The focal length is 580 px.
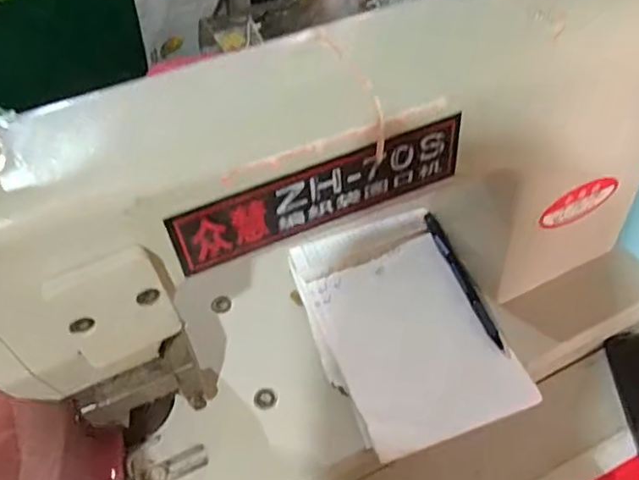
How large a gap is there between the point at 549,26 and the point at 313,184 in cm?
15.8

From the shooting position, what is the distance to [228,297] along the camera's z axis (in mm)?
502

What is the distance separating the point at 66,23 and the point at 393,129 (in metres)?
1.333

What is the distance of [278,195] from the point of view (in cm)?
29.6

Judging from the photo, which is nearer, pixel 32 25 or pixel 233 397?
pixel 233 397

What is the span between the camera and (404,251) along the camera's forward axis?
504 mm

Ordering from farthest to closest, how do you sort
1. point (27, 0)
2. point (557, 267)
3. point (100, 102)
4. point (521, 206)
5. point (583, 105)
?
point (27, 0) → point (557, 267) → point (521, 206) → point (583, 105) → point (100, 102)

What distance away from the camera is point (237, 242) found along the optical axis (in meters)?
0.305

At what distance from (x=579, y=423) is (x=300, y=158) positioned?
0.329 meters

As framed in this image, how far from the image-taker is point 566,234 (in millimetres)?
449

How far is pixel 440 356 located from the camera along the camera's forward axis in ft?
1.430

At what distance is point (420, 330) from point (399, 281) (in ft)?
0.164

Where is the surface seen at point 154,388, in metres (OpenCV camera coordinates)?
(-0.107, 0.096, 0.374)

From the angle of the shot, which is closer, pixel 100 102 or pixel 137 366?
pixel 100 102

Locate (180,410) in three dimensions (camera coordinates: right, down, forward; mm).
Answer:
(-104, 128, 433)

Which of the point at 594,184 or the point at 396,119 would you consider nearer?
the point at 396,119

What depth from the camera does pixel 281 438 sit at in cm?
41.6

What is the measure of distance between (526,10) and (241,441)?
0.333 metres

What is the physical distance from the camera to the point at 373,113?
0.292 meters

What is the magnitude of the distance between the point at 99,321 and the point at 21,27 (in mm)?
1313

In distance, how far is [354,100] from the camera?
0.291m

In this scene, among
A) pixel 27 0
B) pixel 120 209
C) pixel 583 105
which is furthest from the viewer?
pixel 27 0

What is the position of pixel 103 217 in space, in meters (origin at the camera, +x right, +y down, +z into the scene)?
(-0.097, -0.010, 0.261)
